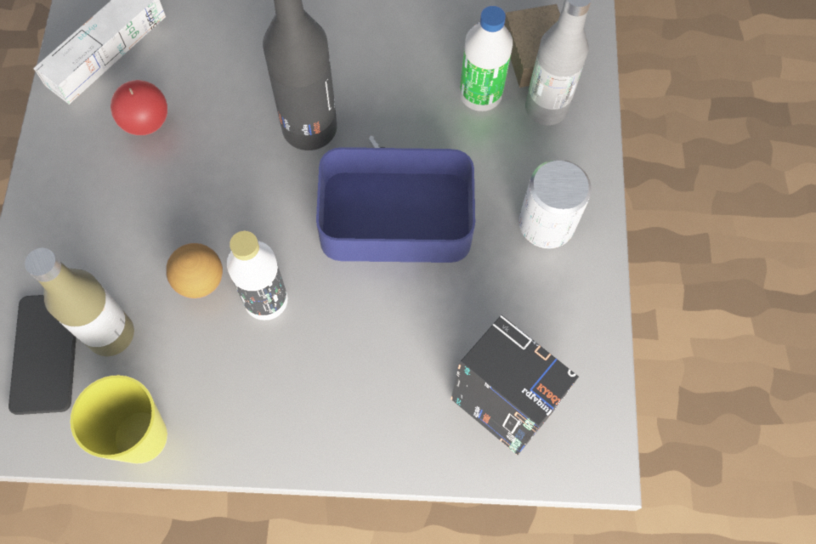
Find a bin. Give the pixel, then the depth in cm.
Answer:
(395,205), 115.9 cm

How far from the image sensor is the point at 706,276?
1.830 metres

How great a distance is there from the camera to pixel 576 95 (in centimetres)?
123.0

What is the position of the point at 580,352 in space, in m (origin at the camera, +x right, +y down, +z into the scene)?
(0.214, 0.099, 1.091)

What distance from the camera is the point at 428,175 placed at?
1176 millimetres

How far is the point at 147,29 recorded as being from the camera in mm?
1253

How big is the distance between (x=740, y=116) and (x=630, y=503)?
1237 mm

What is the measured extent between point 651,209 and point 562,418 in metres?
0.945

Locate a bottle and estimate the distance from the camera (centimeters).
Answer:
(485, 60), 111.1 centimeters

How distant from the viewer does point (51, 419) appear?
1.051 metres

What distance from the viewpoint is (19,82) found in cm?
198.4

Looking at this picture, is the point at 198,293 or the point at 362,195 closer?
the point at 198,293

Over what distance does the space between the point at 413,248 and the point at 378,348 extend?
13.1cm

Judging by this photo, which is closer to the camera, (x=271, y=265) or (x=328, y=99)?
(x=271, y=265)

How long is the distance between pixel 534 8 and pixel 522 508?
2.999 feet

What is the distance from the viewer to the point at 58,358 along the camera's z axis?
1.070 metres

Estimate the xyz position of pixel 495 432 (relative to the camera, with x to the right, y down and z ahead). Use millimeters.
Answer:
(103, 187, 1031)

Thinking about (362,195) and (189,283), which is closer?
(189,283)

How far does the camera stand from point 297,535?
1626 millimetres
